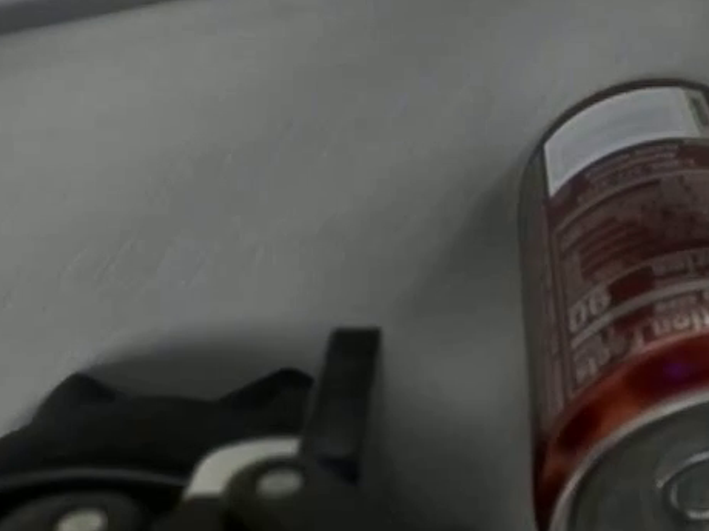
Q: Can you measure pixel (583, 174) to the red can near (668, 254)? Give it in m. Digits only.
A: 0.038
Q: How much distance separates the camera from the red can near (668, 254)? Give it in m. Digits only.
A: 0.168
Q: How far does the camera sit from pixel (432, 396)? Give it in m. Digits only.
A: 0.274
